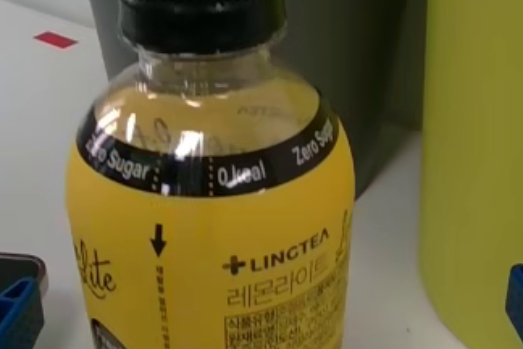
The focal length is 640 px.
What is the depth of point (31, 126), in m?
0.454
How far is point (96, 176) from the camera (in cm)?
11.8
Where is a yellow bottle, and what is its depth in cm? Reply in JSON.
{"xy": [212, 317], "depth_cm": 11.9}
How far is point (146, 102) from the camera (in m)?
0.119
